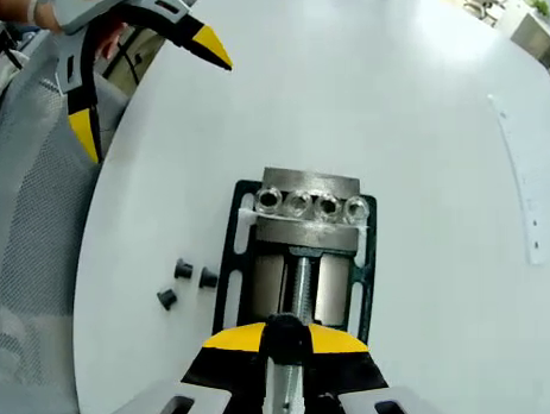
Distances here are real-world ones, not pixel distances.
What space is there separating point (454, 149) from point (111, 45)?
422 millimetres

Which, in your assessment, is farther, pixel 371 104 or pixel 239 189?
pixel 371 104

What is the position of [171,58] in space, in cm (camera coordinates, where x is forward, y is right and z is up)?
(31.3, -15.8, 22.4)

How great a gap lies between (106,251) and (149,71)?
0.262 meters

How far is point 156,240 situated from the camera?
23.0 centimetres

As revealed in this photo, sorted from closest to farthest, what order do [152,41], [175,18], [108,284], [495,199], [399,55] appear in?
[175,18] → [108,284] → [495,199] → [399,55] → [152,41]

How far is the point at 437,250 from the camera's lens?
224 mm

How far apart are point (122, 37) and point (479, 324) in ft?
6.391

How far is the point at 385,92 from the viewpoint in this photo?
28.9 cm

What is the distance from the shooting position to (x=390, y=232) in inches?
9.11

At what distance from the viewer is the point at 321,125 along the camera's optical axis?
27.0cm

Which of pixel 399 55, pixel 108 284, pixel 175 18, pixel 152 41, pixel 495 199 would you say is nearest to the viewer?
pixel 175 18

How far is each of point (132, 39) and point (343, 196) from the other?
1.800 m

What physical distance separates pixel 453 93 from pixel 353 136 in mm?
221

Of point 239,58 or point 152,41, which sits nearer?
point 239,58

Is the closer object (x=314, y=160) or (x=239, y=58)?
(x=314, y=160)

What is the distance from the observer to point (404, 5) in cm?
39.5

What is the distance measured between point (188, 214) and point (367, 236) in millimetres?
173

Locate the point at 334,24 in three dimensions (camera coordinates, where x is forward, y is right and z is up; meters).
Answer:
(0.342, 0.100, 0.312)

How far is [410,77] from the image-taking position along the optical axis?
30.2 centimetres

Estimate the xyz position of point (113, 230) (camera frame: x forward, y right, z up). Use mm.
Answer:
(232, -174, -25)

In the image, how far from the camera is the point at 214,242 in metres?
0.230

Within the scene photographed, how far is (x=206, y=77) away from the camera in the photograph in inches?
11.66
